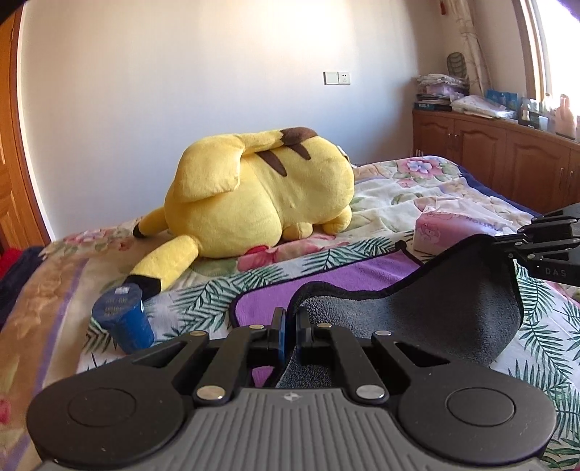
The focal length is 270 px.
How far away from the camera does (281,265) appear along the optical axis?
16.07 inches

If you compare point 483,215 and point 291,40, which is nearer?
point 483,215

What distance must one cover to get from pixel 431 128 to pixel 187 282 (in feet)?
5.594

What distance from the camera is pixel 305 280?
0.366m

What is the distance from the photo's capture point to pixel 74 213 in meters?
1.184

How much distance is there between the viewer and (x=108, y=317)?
23.2 cm

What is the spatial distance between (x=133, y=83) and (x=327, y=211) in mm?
1278

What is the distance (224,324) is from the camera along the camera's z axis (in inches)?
12.15

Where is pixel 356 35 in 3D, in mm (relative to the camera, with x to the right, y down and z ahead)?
(392, -1310, 1214)

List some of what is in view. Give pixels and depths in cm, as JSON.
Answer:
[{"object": "big yellow plush toy", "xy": [261, 195], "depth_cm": 46.5}, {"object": "blue cylindrical container", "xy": [123, 318], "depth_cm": 23.8}, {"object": "floral bedspread", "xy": [392, 195], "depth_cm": 69.3}]

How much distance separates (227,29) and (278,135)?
1.140m

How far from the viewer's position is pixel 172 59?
101.9 centimetres

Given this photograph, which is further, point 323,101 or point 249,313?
point 323,101

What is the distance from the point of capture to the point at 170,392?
0.057 m

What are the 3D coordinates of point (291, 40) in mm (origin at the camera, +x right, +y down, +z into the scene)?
(-6, -1161, 1150)

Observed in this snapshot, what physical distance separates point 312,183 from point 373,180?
36.4cm

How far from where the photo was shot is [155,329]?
301mm
